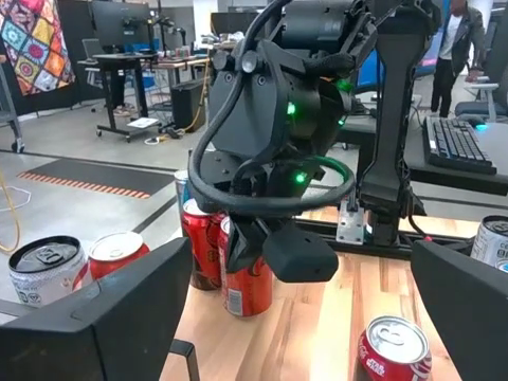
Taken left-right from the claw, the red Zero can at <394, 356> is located 9.5 cm to the right.
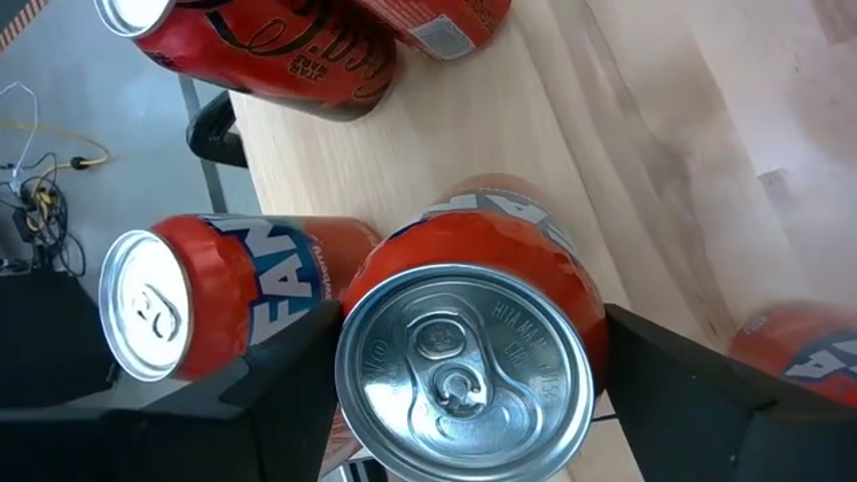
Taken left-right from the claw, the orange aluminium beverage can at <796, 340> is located 12.0 cm to the right.
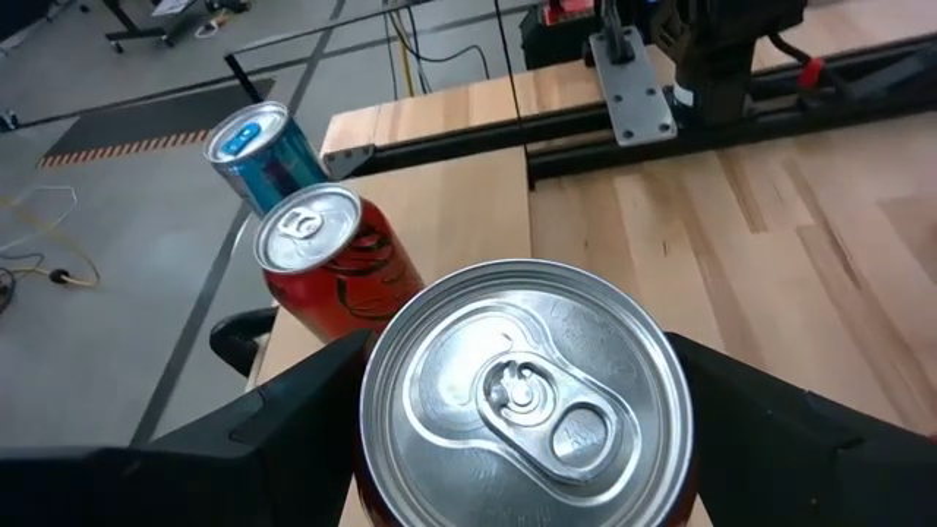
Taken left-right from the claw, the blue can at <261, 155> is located 12.5 cm to the left.
